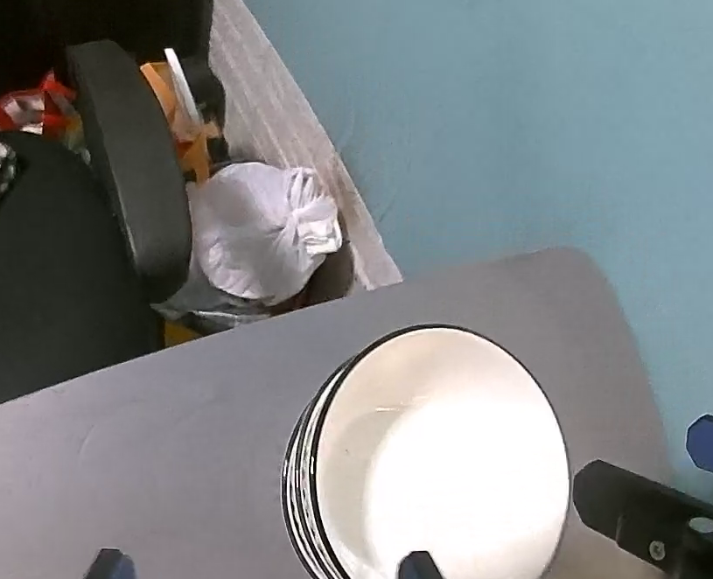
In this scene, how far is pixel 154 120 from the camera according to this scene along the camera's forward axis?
38.3cm

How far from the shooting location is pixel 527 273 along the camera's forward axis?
1.121 ft

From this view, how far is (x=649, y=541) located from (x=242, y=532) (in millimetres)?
188

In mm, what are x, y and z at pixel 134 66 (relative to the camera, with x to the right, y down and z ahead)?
(-176, -201, 408)

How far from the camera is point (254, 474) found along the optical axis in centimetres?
24.4

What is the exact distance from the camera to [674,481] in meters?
0.323

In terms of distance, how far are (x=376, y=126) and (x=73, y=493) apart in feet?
1.621

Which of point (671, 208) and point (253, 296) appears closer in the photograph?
point (671, 208)

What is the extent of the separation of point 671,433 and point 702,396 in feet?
0.141

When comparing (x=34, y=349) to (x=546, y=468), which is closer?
(x=546, y=468)

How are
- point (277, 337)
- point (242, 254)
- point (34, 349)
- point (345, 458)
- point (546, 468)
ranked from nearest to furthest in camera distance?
point (546, 468) → point (345, 458) → point (277, 337) → point (34, 349) → point (242, 254)

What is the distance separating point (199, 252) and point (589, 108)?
0.520m

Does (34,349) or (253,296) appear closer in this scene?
(34,349)

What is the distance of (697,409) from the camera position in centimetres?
30.6

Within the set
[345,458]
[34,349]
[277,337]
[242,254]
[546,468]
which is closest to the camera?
[546,468]

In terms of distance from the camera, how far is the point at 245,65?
87.2 centimetres

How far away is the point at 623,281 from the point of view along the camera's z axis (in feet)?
1.151

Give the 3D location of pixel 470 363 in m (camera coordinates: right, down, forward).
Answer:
(0.046, 0.028, 0.213)

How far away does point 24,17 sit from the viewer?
0.704 m

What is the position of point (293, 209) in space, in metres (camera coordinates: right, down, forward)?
(-0.076, -0.102, 0.674)

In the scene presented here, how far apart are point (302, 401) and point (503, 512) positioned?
0.374 feet

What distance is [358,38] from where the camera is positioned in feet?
1.828

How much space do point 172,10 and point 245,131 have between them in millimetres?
280
